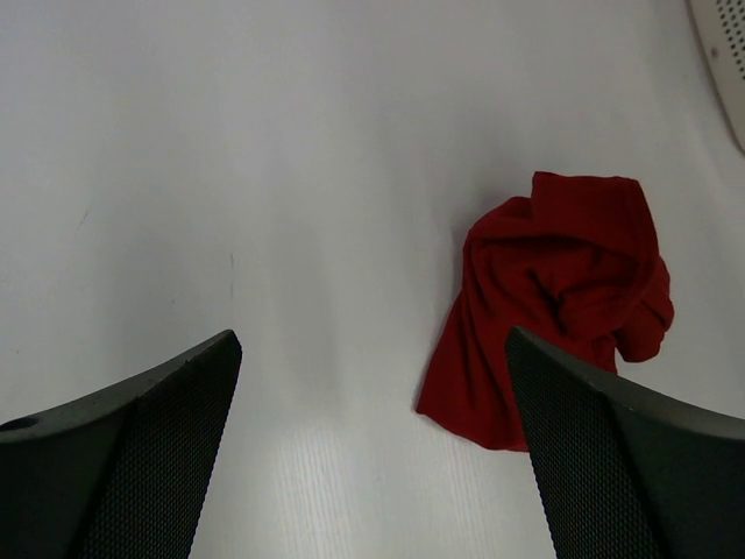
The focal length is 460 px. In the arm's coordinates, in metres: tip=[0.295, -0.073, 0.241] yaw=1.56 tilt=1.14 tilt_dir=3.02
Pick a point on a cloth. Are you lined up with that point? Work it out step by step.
Cloth: pixel (562, 262)
Spot straight below the gripper: (308, 369)
Offset right in the image ~ 0.182 m
Offset up in the image ~ 0.076 m
Image right, in the arm's axes = (cos(yaw), sin(yaw)) = (cos(1.56), sin(1.56)) = (0.011, 1.000)
Image up, in the arm's axes = (-sin(yaw), cos(yaw)) = (-1.000, 0.011)
Move = offset right * image right + offset up * image up = 0.182 * (0.011, 1.000) + 0.076 * (-1.000, 0.011) = (-0.074, 0.183) m
Target = tip + move = (0.295, -0.073) + (-0.074, 0.183) = (0.221, 0.110) m
Distance to move = sqrt((-0.074)**2 + 0.183**2) = 0.197 m
Lined up (within 0.02 m)? 0.197 >= 0.02, so no
